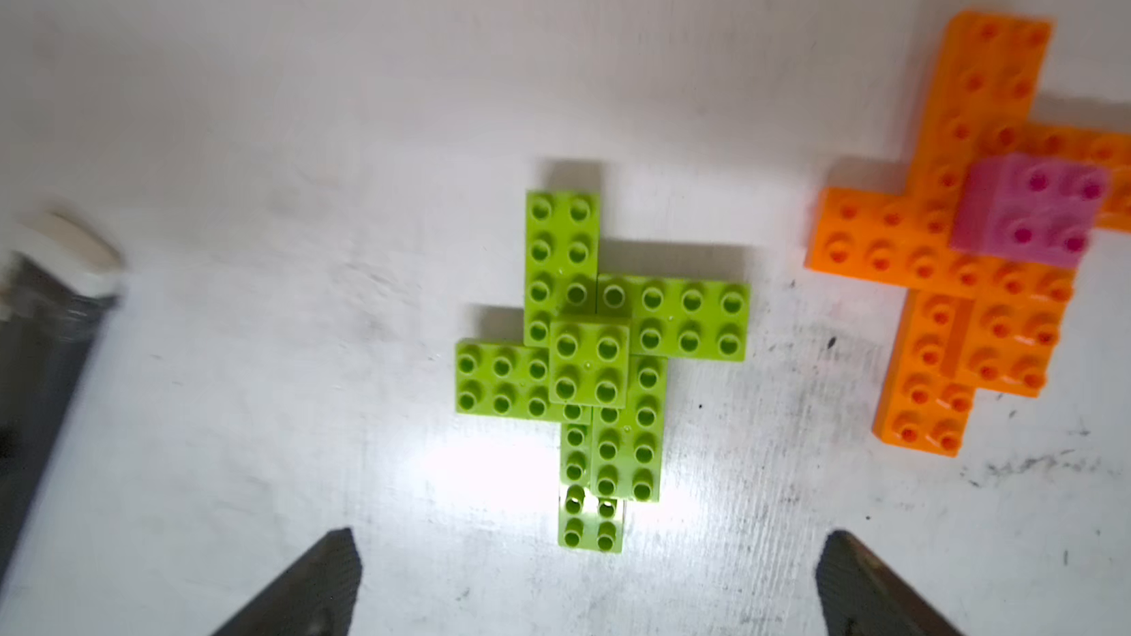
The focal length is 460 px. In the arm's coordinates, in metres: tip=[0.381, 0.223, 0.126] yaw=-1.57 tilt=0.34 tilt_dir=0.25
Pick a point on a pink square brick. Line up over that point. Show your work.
Pink square brick: at (1028, 210)
Going straight down, the gripper lands at: (610, 408)
Error right in the image ≈ 0.138 m
Error up in the image ≈ 0.072 m
Image right, in the arm's axes = (cos(yaw), sin(yaw)) = (cos(-1.57), sin(-1.57)) = (0.001, -1.000)
Image up, in the arm's axes = (-sin(yaw), cos(yaw)) = (1.000, 0.001)
Move = error right · image right + error up · image up = 0.138 · (0.001, -1.000) + 0.072 · (1.000, 0.001) = (0.072, -0.138) m
New position = tip + move = (0.381, 0.223) + (0.072, -0.138) = (0.453, 0.085) m
Distance to move = √(0.072² + (-0.138)²) = 0.156 m
Lined up to begin with (within 0.02 m)? 0.156 ≥ 0.02, so no
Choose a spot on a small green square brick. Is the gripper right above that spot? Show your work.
Small green square brick: at (589, 360)
Going straight down, the gripper lands at: (610, 408)
Error right in the image ≈ -0.008 m
Error up in the image ≈ 0.018 m
Image right, in the arm's axes = (cos(yaw), sin(yaw)) = (cos(-1.57), sin(-1.57)) = (0.001, -1.000)
Image up, in the arm's axes = (-sin(yaw), cos(yaw)) = (1.000, 0.001)
Move = error right · image right + error up · image up = -0.008 · (0.001, -1.000) + 0.018 · (1.000, 0.001) = (0.018, 0.008) m
New position = tip + move = (0.381, 0.223) + (0.018, 0.008) = (0.399, 0.231) m
Distance to move = √(0.018² + 0.008²) = 0.01970 m
Lined up (within 0.02 m)? 0.01970 < 0.02, so yes
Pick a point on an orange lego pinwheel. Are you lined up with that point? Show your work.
Orange lego pinwheel: at (972, 241)
Going straight down, the gripper lands at: (610, 408)
Error right in the image ≈ 0.126 m
Error up in the image ≈ 0.062 m
Image right, in the arm's axes = (cos(yaw), sin(yaw)) = (cos(-1.57), sin(-1.57)) = (0.001, -1.000)
Image up, in the arm's axes = (-sin(yaw), cos(yaw)) = (1.000, 0.001)
Move = error right · image right + error up · image up = 0.126 · (0.001, -1.000) + 0.062 · (1.000, 0.001) = (0.062, -0.126) m
New position = tip + move = (0.381, 0.223) + (0.062, -0.126) = (0.443, 0.097) m
Distance to move = √(0.062² + (-0.126)²) = 0.140 m
Lined up (within 0.02 m)? 0.140 ≥ 0.02, so no
